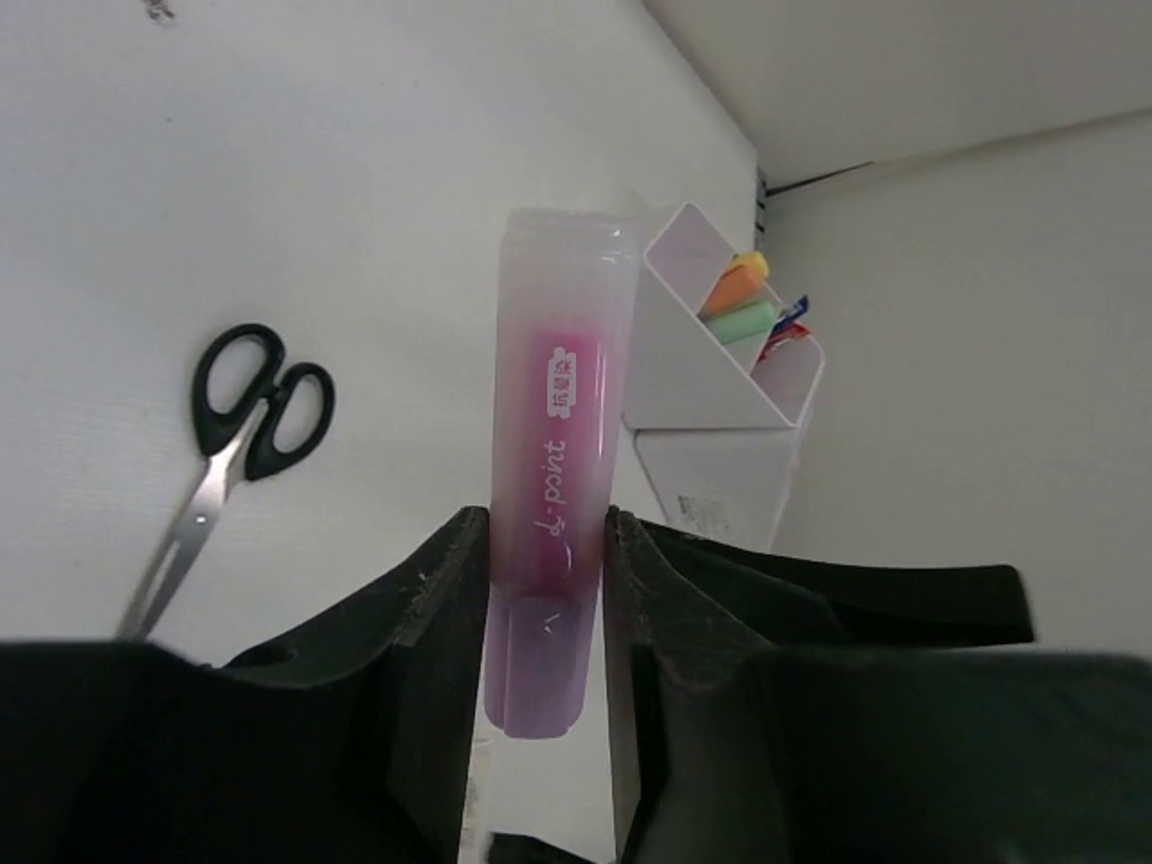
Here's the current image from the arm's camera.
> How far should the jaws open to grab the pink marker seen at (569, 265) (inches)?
0.9 in
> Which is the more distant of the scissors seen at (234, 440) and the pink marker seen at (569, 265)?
The scissors
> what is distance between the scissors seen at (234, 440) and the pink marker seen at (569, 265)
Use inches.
9.1 in
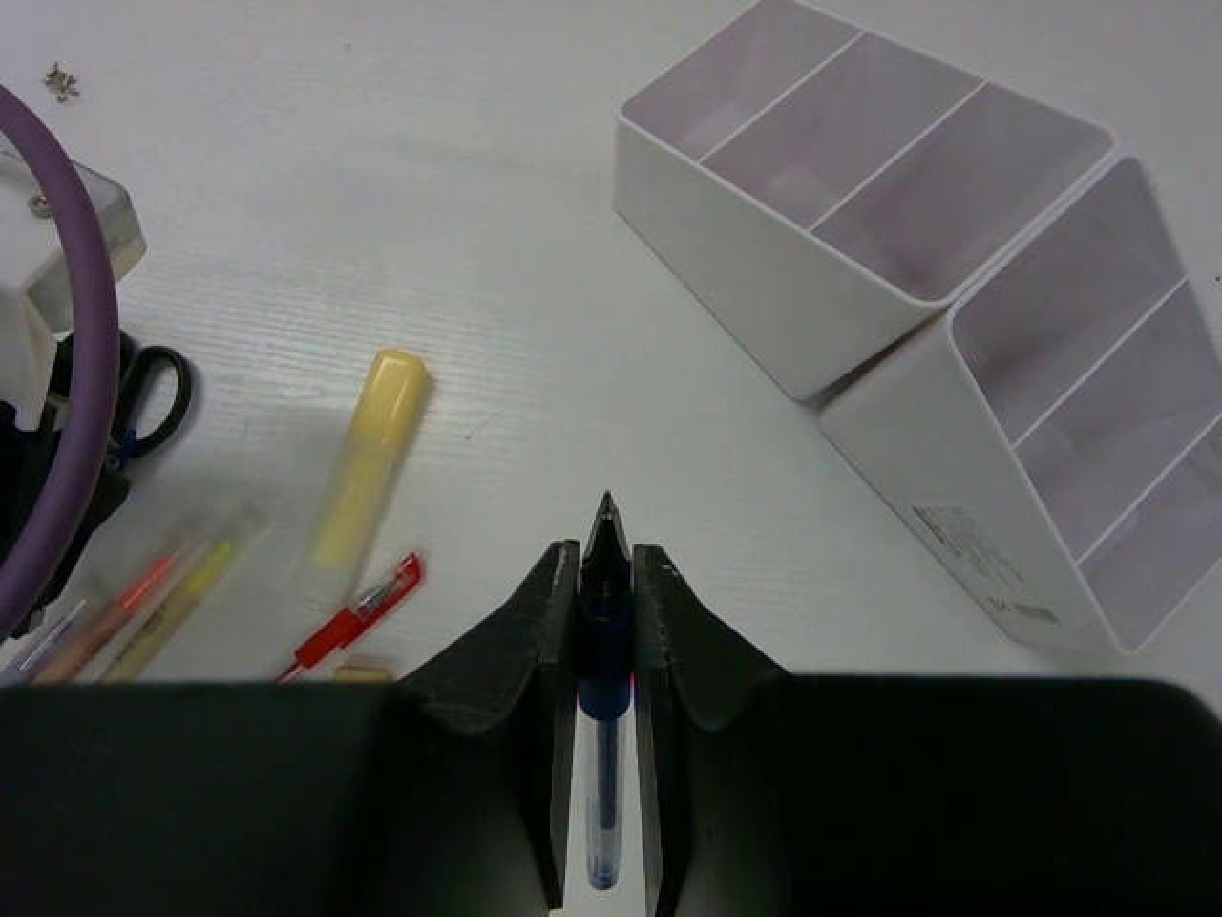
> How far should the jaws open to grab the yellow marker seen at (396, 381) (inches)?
1.0 in
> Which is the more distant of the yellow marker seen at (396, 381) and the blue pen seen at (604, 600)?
The yellow marker
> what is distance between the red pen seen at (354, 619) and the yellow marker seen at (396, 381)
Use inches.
4.1 in
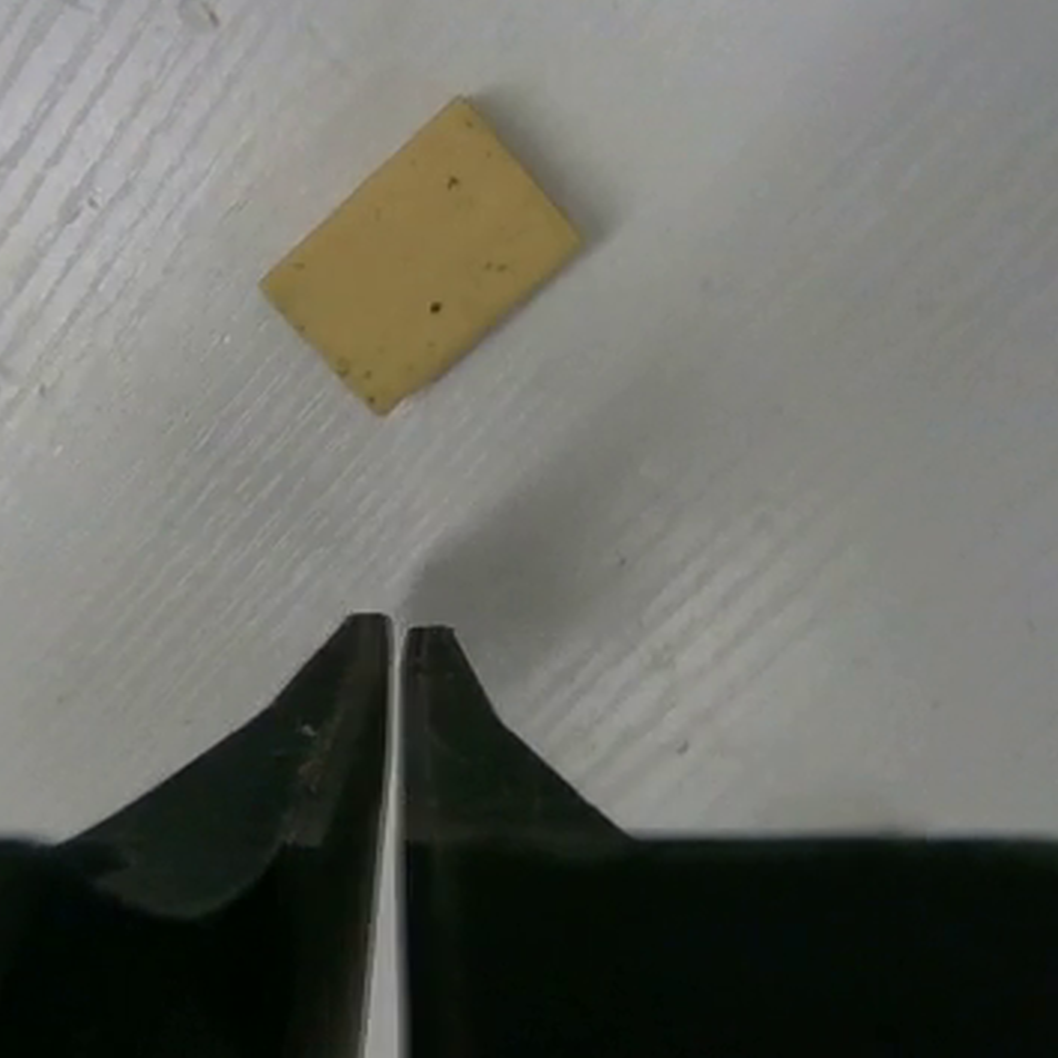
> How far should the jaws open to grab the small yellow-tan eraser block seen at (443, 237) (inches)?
0.9 in
